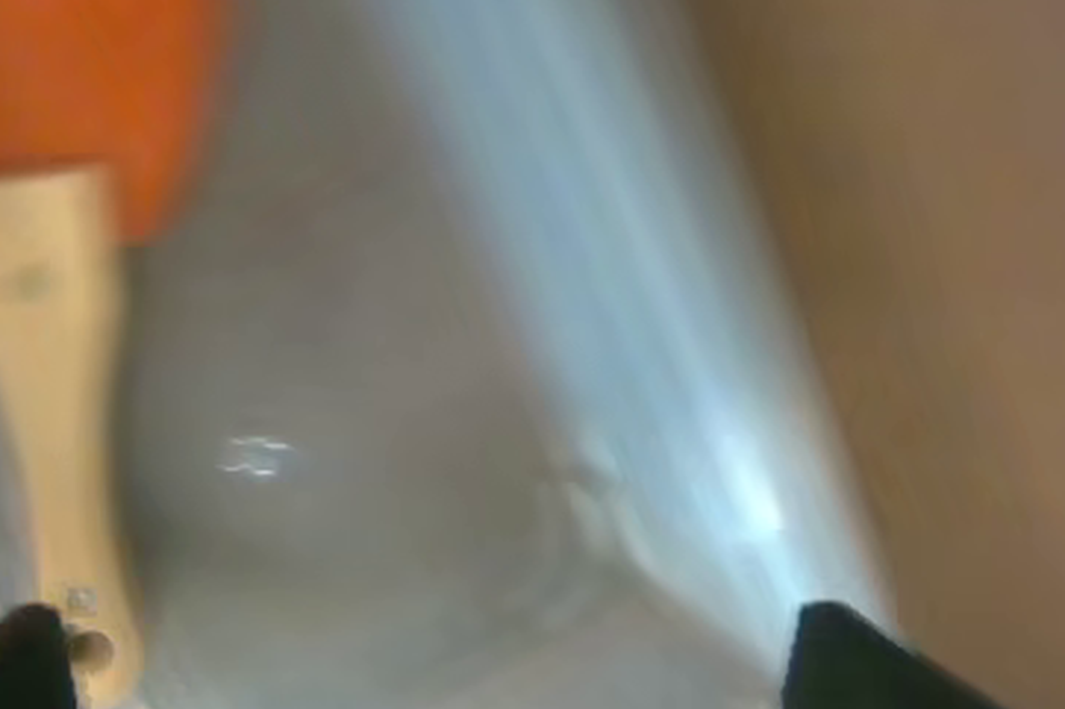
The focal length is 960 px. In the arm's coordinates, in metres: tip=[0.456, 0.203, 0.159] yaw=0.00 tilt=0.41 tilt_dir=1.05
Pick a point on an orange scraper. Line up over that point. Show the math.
Orange scraper: pixel (10, 72)
Going straight down, the gripper lands at: (291, 385)
Gap right in the image ≈ -0.068 m
Gap up in the image ≈ 0.081 m
Image right, in the arm's axes = (cos(yaw), sin(yaw)) = (cos(0.00), sin(0.00)) = (1.000, 0.000)
Image up, in the arm's axes = (-sin(yaw), cos(yaw)) = (0.000, 1.000)
Move = gap right × image right + gap up × image up = -0.068 × (1.000, 0.000) + 0.081 × (0.000, 1.000) = (-0.068, 0.081) m
Goal = tip + move = (0.456, 0.203) + (-0.068, 0.081) = (0.388, 0.284) m
Distance to move = √((-0.068)² + 0.081²) = 0.106 m
Already lined up (within 0.02 m)? 0.106 ≥ 0.02, so no
